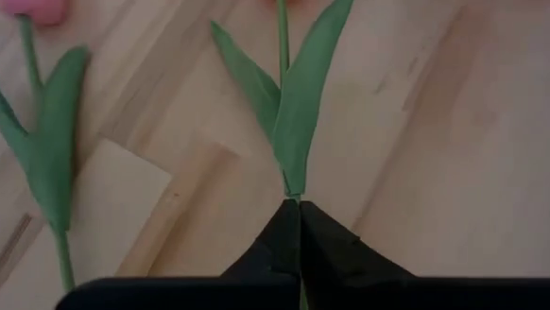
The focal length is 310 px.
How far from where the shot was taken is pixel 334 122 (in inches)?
6.54

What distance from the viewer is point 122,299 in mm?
35

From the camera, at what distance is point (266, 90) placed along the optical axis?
15.7 centimetres

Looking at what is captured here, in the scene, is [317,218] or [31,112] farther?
[31,112]

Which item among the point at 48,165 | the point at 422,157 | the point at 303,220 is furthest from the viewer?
the point at 422,157

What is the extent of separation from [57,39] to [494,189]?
0.823ft

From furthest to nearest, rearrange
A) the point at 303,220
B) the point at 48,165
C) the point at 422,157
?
1. the point at 422,157
2. the point at 48,165
3. the point at 303,220

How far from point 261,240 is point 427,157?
128 mm

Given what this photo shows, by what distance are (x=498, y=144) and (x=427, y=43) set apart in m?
0.069

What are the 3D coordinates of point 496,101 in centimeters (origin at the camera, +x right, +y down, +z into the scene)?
(12.5, -3.0, 17.3)

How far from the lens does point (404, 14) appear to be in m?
0.178

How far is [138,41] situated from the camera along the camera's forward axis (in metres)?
0.167

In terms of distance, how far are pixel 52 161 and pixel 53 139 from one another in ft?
0.035

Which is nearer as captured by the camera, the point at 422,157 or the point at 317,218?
the point at 317,218

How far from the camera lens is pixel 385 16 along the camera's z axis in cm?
17.7

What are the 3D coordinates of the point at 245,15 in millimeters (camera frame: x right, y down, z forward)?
(-17, -78, 172)

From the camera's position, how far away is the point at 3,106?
0.499 ft

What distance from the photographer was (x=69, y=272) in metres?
0.144

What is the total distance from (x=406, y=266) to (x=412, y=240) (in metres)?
0.014

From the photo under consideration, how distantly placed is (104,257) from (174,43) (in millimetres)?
118

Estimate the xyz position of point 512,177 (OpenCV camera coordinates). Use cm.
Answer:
(13.1, 1.2, 16.7)

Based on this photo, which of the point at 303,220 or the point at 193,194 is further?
the point at 193,194

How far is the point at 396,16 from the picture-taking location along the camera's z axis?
17.7 cm
